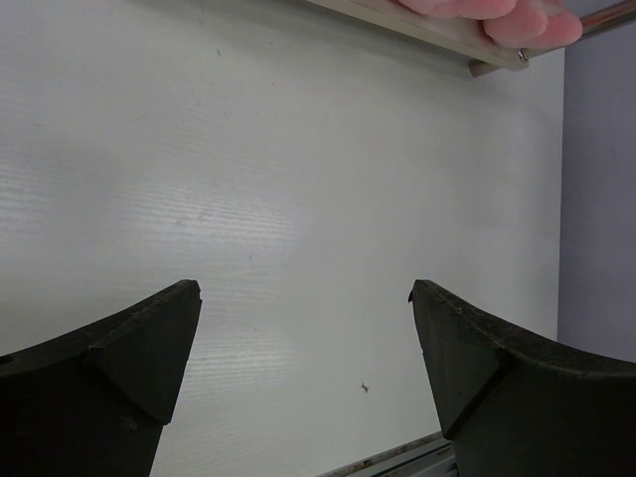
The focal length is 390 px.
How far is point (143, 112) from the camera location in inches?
9.83

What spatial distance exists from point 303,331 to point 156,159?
0.18 metres

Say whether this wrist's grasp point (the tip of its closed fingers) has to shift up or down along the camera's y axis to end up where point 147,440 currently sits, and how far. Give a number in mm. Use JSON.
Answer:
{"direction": "down", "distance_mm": 38}

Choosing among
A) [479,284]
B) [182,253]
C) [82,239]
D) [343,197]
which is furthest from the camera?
[479,284]

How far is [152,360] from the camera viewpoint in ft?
0.36

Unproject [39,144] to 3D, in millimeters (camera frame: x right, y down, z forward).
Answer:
(-156, -55, 213)

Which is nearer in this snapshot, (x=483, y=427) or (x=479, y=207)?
(x=483, y=427)

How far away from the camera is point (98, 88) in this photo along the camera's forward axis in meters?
0.23

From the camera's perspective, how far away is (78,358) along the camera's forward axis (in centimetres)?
7.7

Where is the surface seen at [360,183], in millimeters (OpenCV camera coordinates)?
(39, -60, 382)

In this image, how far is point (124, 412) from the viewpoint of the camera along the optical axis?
9.4 cm

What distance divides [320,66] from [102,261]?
0.804 feet

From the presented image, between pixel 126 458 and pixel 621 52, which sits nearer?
pixel 126 458

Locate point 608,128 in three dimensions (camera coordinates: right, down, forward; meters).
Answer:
(0.553, -0.222, 0.739)

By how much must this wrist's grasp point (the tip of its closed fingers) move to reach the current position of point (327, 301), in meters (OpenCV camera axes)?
(0.012, 0.036, 0.202)

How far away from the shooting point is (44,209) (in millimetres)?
215

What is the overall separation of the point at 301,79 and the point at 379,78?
0.11m

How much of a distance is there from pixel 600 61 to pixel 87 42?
90.6 cm

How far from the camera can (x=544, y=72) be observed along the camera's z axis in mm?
701

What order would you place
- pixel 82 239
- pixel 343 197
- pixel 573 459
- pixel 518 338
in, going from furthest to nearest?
pixel 343 197 > pixel 82 239 > pixel 518 338 > pixel 573 459

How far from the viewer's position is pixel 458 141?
50.3 cm

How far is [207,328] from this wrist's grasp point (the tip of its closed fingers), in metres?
0.15

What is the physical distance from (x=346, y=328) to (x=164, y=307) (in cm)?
26.7

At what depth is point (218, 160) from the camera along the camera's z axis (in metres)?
0.28

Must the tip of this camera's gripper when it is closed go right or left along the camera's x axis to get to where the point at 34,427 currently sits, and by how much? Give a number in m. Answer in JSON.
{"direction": "left", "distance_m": 0.042}

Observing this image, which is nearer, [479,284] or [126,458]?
[126,458]

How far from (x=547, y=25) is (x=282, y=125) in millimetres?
278
